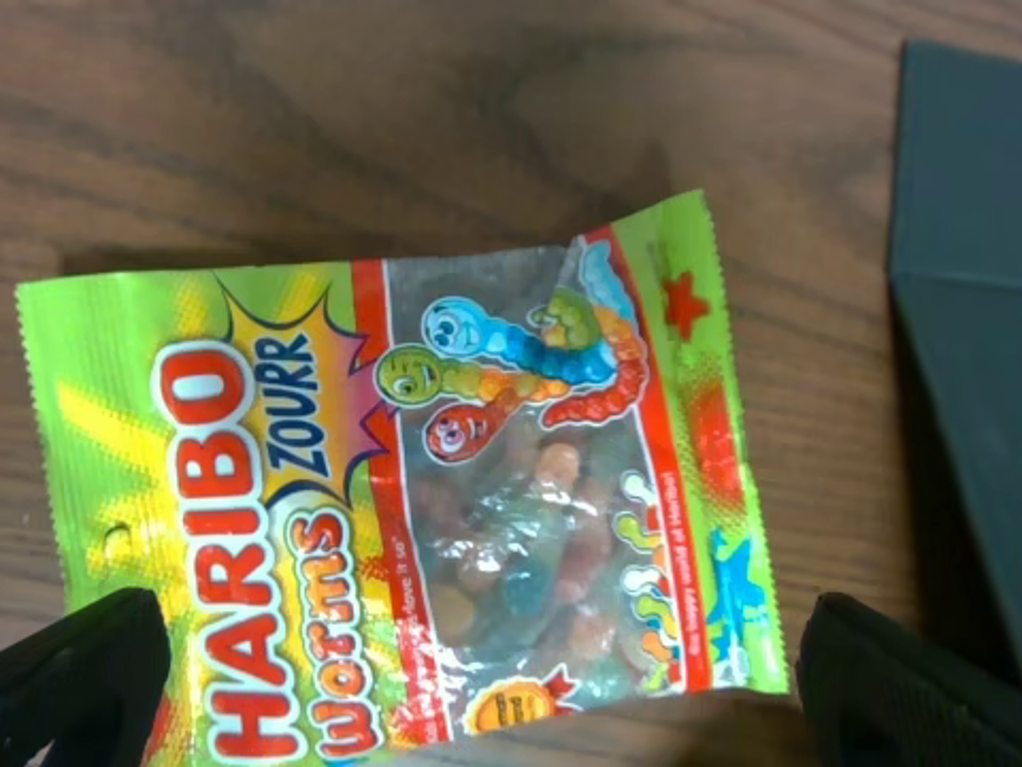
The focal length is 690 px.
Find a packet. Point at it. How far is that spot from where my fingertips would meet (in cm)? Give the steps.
Where the fingertips would meet: at (470, 629), depth: about 9.5 cm
Packet: at (399, 457), depth: about 18.0 cm
Forward = object depth - fingertip depth = 18.0 - 9.5 = 8.5 cm
Right of the fingertips: about -1.9 cm
Down from the fingertips: about -1.5 cm
Straight-line distance = sqrt(forward^2 + right^2 + down^2) = sqrt(8.5^2 + (-1.9)^2 + (-1.5)^2) = 8.8 cm
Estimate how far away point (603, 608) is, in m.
0.184
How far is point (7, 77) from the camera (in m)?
0.184
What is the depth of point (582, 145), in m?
0.211
